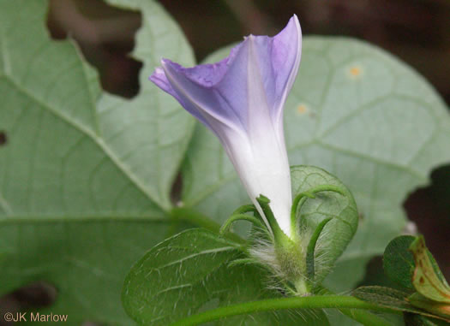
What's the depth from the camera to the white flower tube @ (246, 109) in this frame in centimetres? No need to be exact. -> 14 centimetres
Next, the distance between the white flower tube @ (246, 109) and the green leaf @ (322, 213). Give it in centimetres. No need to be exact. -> 2 centimetres
